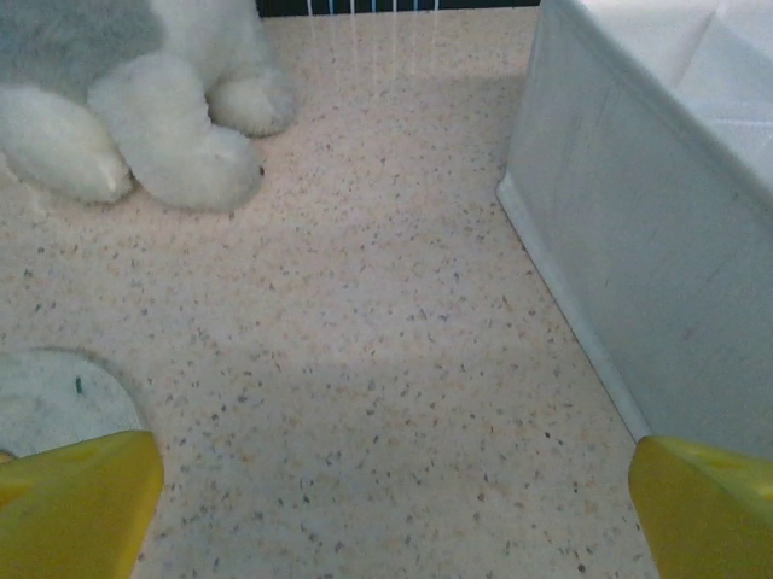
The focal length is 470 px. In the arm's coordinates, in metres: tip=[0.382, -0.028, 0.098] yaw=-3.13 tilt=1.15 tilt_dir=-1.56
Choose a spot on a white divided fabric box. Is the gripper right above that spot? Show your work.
White divided fabric box: at (637, 186)
Going straight down, the gripper lands at: (389, 546)
Offset right in the picture ≈ 0.080 m
Offset up in the picture ≈ 0.094 m
Picture right, in the arm's axes = (cos(yaw), sin(yaw)) = (cos(-3.13), sin(-3.13)) = (-1.000, -0.012)
Picture up, in the arm's axes = (-sin(yaw), cos(yaw)) = (0.012, -1.000)
Move = offset right * picture right + offset up * picture up = 0.080 * (-1.000, -0.012) + 0.094 * (0.012, -1.000) = (-0.079, -0.095) m
Target = tip + move = (0.382, -0.028) + (-0.079, -0.095) = (0.303, -0.123) m
Length of the move = sqrt((-0.079)^2 + (-0.095)^2) = 0.124 m
Lined up (within 0.02 m)? 0.124 >= 0.02, so no
